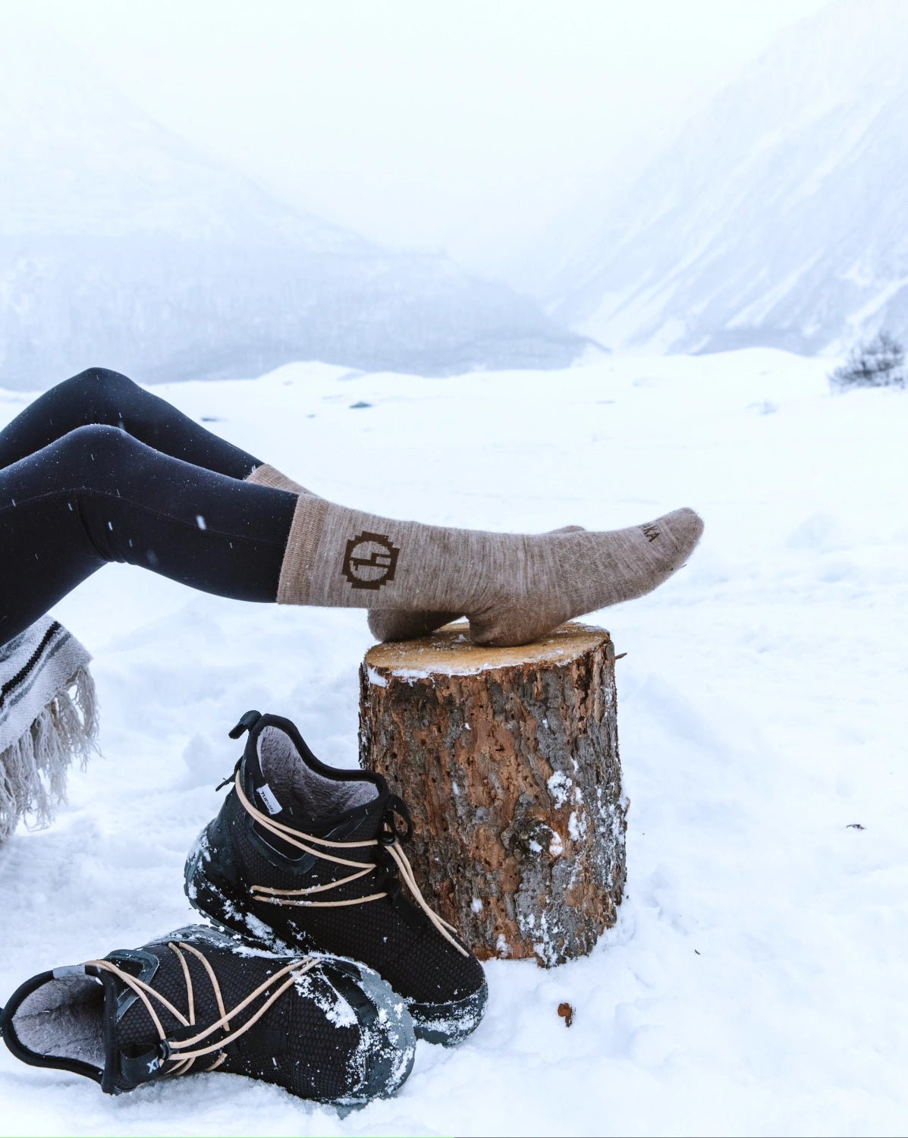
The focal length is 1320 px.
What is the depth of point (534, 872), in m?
1.179
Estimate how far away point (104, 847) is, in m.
1.452
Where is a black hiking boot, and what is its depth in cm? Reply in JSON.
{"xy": [329, 878], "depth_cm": 107.8}
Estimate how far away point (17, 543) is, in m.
1.140
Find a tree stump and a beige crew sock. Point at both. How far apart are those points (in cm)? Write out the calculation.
Tree stump: at (507, 783), depth ~ 117.3 cm
Beige crew sock: at (475, 567), depth ~ 114.4 cm
Gap in the image plane ~ 19.4 cm
Depth gap = 117.3 - 114.4 = 2.9 cm
Distance = sqrt(gap in the image plane**2 + depth gap**2) = sqrt(19.4**2 + 2.9**2) = 19.6 cm
